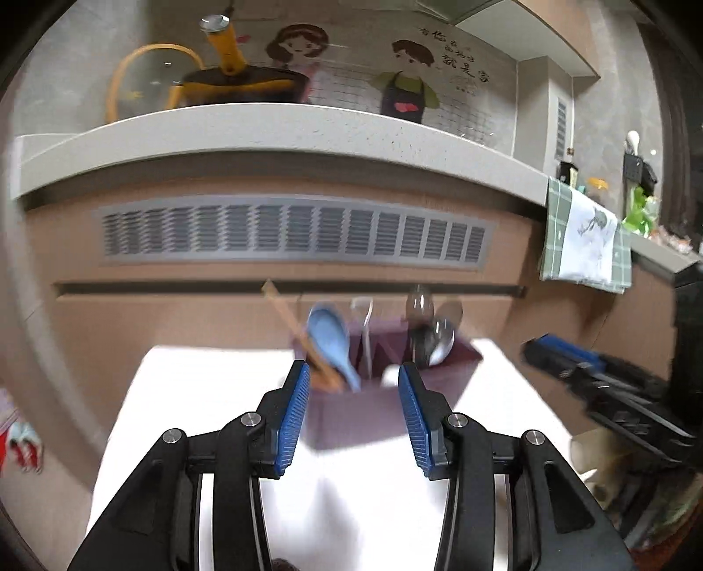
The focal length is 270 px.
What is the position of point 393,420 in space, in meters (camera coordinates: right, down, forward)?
(0.040, 0.121, 0.244)

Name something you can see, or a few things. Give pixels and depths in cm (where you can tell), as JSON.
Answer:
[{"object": "checked towel", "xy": [585, 237]}, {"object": "purple utensil holder", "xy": [352, 417], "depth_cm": 22.1}, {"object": "light blue spoon", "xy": [330, 341], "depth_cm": 25.8}, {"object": "pale thin utensil", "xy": [365, 325], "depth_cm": 28.0}, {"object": "white-covered table", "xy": [198, 395], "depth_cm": 27.5}, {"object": "grey vent", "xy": [290, 233], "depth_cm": 31.3}]

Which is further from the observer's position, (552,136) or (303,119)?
(552,136)

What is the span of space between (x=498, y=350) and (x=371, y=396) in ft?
1.13

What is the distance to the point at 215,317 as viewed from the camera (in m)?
0.34

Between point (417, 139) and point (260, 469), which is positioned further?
point (417, 139)

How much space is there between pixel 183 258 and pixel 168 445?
0.29 m

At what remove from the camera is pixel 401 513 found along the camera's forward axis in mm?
188

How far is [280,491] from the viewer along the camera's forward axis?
0.20 m

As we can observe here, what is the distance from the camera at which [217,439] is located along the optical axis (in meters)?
0.07

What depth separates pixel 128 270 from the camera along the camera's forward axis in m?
0.27

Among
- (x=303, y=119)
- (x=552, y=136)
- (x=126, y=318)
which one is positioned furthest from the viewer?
(x=552, y=136)

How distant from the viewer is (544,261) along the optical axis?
14.62 inches

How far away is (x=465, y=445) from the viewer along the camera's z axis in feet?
0.21

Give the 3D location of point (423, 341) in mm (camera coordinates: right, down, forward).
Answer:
(80, 50, 293)

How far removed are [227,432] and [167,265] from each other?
1.004 ft

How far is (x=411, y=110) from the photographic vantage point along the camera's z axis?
759 millimetres

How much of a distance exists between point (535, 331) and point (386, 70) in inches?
36.25
